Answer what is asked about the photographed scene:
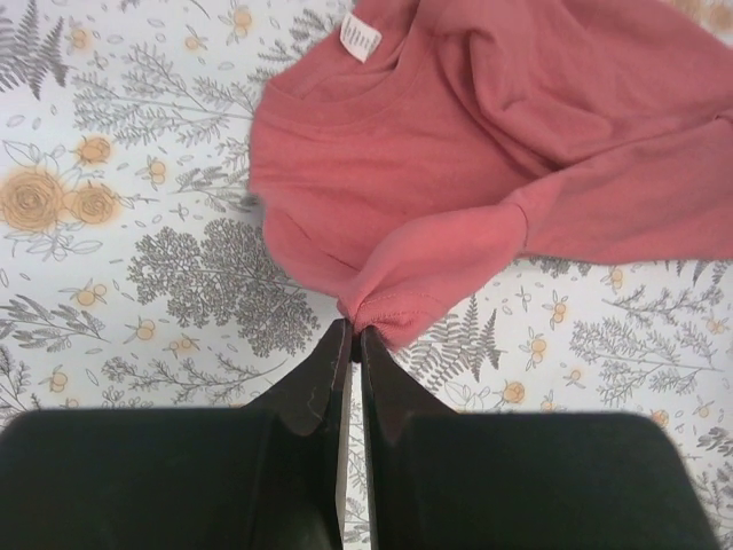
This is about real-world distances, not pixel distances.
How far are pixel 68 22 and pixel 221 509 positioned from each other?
1.328ft

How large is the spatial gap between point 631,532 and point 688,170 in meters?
0.43

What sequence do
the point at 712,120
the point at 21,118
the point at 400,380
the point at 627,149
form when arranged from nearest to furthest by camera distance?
the point at 400,380
the point at 21,118
the point at 627,149
the point at 712,120

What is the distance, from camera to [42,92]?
316 millimetres

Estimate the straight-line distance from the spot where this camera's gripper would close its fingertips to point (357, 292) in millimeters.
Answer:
21

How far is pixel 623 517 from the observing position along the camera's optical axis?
1.13 inches

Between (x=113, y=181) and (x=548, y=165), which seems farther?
(x=548, y=165)

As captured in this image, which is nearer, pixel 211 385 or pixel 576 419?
pixel 576 419

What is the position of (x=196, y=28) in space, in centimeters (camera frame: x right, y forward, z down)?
(-12.1, 33.3, -18.8)

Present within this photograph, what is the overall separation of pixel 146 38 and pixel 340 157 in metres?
0.17

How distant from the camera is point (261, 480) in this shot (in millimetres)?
32

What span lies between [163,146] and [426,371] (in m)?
0.26

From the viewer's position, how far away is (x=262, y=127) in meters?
0.33

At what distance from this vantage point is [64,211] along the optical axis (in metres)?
0.32

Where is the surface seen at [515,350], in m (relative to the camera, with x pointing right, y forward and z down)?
(0.131, 0.369, 0.058)

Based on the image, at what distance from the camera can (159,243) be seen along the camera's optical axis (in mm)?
327

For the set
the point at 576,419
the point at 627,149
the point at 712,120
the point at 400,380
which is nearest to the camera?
the point at 576,419

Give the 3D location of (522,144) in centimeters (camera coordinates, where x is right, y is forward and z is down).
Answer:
(13.0, 35.2, -10.6)

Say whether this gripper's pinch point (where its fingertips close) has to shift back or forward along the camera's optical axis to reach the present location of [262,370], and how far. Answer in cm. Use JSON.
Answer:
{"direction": "forward", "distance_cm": 18.8}

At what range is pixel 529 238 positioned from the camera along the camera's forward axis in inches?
13.25

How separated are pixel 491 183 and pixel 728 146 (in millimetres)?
202

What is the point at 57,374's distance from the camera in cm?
31.5

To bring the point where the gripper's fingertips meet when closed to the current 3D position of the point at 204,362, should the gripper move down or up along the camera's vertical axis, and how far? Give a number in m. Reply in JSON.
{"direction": "down", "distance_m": 0.044}

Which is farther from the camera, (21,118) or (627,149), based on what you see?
(627,149)

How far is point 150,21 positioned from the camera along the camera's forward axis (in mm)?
328

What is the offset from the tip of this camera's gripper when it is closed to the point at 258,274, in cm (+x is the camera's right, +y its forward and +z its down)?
(-7.3, 18.8, -2.2)

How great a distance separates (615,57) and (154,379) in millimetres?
453
